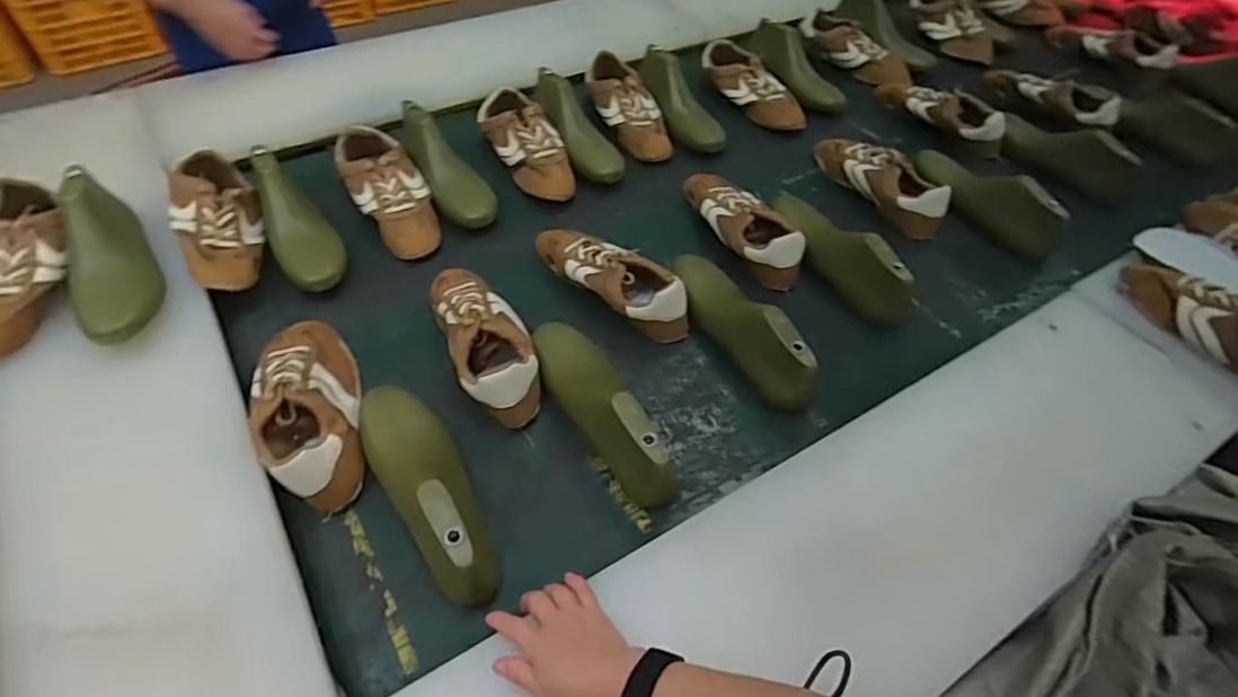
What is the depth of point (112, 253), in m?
0.71
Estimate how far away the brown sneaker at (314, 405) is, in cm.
70.1
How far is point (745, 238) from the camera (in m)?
0.92
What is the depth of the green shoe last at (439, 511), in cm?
64.6
